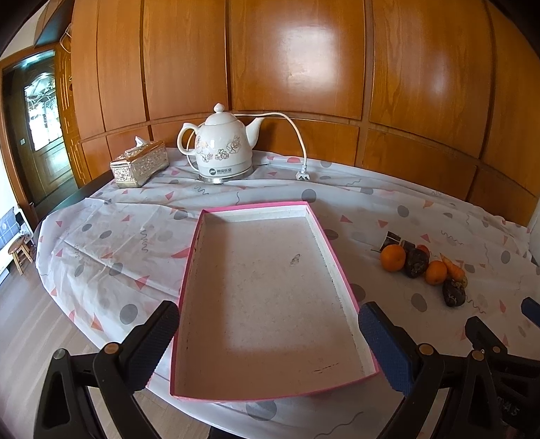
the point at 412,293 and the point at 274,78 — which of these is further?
the point at 274,78

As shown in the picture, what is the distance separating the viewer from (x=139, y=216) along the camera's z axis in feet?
1.36

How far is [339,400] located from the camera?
143mm

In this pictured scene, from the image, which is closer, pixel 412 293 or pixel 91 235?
pixel 412 293

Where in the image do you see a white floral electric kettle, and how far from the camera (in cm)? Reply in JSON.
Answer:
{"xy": [223, 145], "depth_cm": 48.4}

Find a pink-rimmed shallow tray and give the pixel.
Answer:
(319, 224)

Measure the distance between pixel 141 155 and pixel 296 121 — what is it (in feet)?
1.50

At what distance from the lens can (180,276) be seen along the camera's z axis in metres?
0.28

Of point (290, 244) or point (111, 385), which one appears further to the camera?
point (290, 244)

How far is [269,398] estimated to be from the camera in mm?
128

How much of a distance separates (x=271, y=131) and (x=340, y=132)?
0.643 ft

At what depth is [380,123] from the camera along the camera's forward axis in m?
0.47

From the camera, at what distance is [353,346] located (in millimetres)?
188

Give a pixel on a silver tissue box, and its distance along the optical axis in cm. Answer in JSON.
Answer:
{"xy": [139, 164], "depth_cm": 54.0}

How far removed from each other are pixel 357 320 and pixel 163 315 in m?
0.19

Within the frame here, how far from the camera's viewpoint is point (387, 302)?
0.24m

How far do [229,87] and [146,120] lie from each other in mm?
396

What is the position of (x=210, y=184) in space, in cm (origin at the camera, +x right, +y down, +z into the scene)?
(-14.4, -8.7, 51.2)

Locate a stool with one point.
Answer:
(20, 252)

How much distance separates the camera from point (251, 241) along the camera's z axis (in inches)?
13.21

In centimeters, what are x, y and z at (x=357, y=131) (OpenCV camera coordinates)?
(23.2, -24.0, 50.9)
